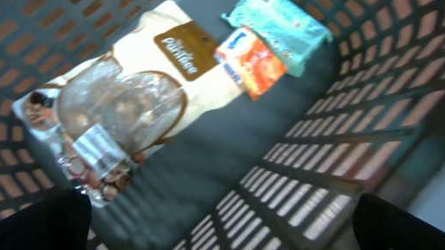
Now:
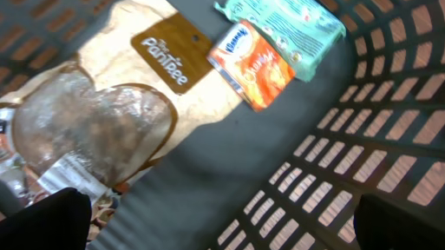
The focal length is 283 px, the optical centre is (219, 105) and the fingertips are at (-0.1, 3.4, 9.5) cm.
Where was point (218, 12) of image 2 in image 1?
[224, 21]
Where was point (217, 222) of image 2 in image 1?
[217, 193]
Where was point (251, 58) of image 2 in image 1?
[249, 54]
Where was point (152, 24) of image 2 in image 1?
[171, 28]
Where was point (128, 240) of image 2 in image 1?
[141, 205]
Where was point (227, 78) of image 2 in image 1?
[229, 72]
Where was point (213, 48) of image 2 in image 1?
[218, 46]
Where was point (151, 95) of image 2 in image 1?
[167, 81]
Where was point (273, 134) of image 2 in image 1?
[268, 120]
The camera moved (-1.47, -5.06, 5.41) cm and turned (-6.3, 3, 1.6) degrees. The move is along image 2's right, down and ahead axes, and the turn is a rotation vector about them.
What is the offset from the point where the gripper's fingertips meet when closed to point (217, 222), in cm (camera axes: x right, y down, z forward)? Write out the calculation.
Match in image 1: (217, 193)
Lens distortion: small
Corrected for the turn = (217, 193) rotated by (6.3, -3, -1.6) degrees = (204, 160)
Shift in y = 160 - 222 = -62 px
Pixels from centre = 160 - 105 = 55 px
Depth = (focal length * move down - pixels from centre * move ahead) / shift = (283 * (-5.06) - 55 * 5.41) / (-62) = (-1431.98 - 297.55) / (-62) = -1729.53 / (-62) = 27.9 cm
Right of the camera = (x - centre x) * depth / focal length = (217 - 219) * 27.9 / 283 = -0.2 cm
Down from the camera = (y - centre y) * depth / focal length = (222 - 105) * 27.9 / 283 = 11.5 cm
Offset = (right, down, depth) - fingertips = (-0.2, 11.5, 27.9) - (-0.1, 3.4, 9.5) = (-0.1, 8.1, 18.4) cm
Between the fingers? no
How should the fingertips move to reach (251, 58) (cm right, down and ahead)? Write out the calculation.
Match in image 1: (249, 54)
Lens distortion: small
Corrected for the turn = (249, 54) rotated by (6.3, -3, -1.6) degrees = (233, 21)
Shift in y = 21 - 58 = -37 px
Pixels from centre = 21 - 105 = -84 px
Depth = (focal length * move down - pixels from centre * move ahead) / shift = (283 * (-5.06) - (-84) * 5.41) / (-37) = (-1431.98 - (-454.44)) / (-37) = -977.54 / (-37) = 26.4 cm
Right of the camera = (x - centre x) * depth / focal length = (251 - 219) * 26.4 / 283 = 3.0 cm
Down from the camera = (y - centre y) * depth / focal length = (58 - 105) * 26.4 / 283 = -4.4 cm
Offset = (right, down, depth) - fingertips = (3.0, -4.4, 26.4) - (-0.1, 3.4, 9.5) = (3.1, -7.8, 16.9) cm
Between the fingers? no
